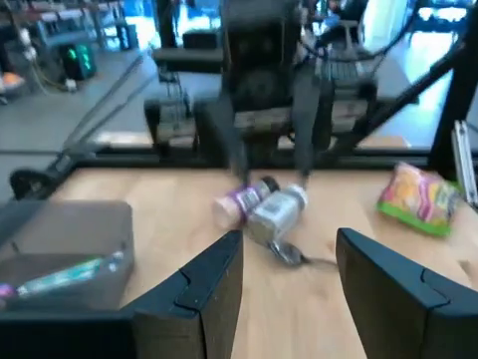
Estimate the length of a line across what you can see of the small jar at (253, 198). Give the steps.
Physical size ≈ 11.3 cm
Edges: (215, 218), (278, 186)
Size in pixels = sqrt((278 - 215)^2 + (218 - 186)^2) = 71 px
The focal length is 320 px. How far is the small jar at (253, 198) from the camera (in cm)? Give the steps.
Depth = focal length * physical size / size in pixels = 320 * 11.3 / 71 = 50.9 cm
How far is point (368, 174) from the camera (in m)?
0.63
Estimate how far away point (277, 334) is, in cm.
33.9
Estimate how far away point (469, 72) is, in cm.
54.1
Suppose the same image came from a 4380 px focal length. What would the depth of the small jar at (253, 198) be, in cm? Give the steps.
Depth = focal length * physical size / size in pixels = 4380 * 11.3 / 71 = 697.1 cm
